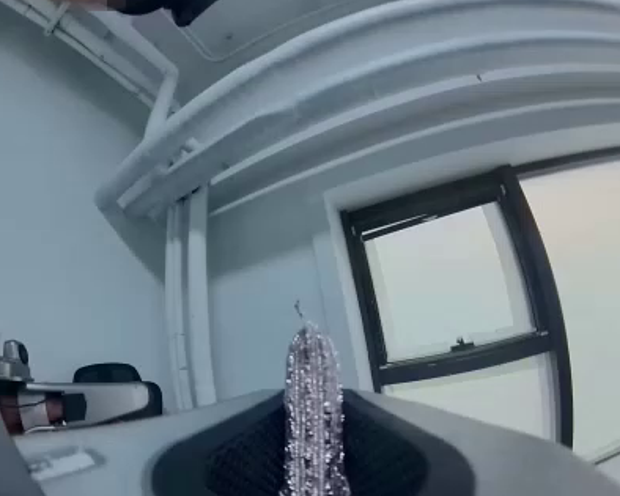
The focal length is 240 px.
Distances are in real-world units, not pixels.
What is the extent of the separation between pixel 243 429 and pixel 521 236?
1355 mm

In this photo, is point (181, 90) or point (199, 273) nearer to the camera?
point (199, 273)

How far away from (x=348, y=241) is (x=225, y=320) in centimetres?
76.9

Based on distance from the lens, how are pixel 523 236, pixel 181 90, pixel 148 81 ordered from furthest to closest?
pixel 181 90 → pixel 148 81 → pixel 523 236

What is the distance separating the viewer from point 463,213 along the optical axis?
1113mm

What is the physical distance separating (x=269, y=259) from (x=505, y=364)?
1.264 meters

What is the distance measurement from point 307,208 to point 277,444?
106.1 centimetres

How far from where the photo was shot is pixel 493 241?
3.372ft

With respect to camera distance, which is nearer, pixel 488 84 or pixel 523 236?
pixel 488 84

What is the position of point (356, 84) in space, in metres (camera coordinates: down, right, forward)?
(-0.607, 0.164, 0.779)

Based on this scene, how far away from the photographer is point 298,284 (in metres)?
1.035

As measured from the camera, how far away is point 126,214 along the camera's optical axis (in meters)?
1.207

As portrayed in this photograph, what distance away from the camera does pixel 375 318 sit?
3.699 feet

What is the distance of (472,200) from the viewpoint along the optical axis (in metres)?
1.064

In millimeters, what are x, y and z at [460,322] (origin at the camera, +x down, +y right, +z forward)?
(361, 751, 1017)

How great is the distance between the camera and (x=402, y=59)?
2.273ft

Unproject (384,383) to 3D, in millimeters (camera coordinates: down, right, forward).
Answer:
(671, 370, 1029)

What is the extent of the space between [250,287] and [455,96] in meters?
1.310

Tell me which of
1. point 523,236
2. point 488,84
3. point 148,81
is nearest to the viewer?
point 488,84

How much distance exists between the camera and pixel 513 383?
2.617 ft

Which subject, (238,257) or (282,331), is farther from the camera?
(238,257)

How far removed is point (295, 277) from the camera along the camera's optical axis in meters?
1.049

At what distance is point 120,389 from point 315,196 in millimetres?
1043
